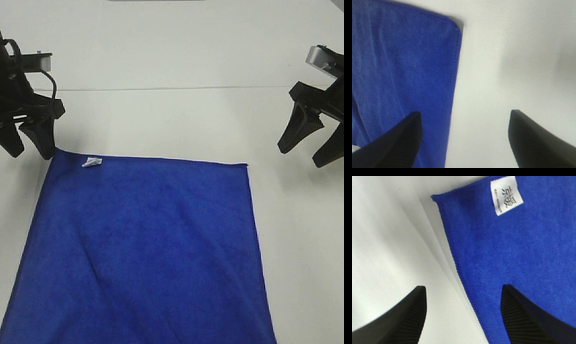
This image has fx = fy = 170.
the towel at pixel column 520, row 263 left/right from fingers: Right 6.8 cm
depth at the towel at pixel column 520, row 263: 20.3 cm
